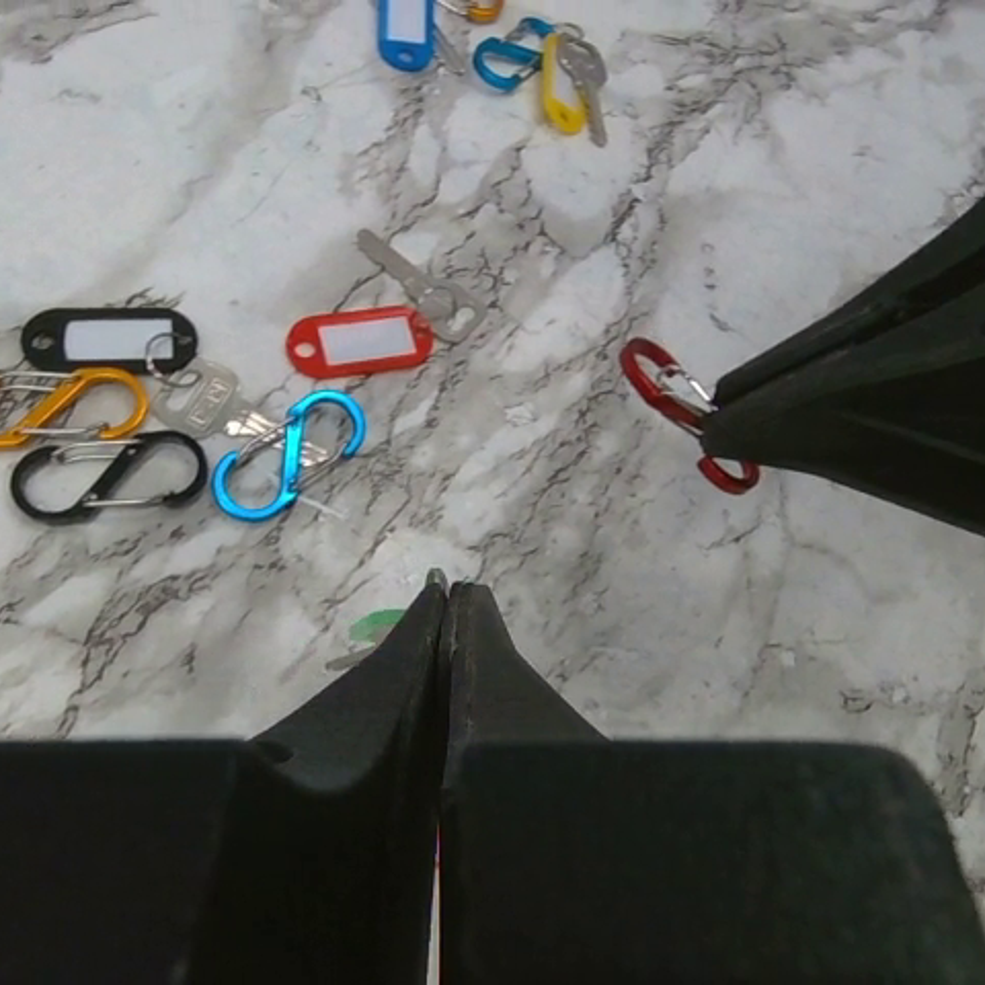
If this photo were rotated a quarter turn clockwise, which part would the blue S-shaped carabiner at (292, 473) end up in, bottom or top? Top
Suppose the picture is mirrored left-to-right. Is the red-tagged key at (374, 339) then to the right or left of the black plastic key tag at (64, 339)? Left
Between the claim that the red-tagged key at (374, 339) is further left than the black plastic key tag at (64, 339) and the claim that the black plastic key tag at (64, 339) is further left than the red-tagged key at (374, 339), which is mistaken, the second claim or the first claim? The first claim
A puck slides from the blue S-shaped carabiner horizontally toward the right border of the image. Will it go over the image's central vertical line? Yes
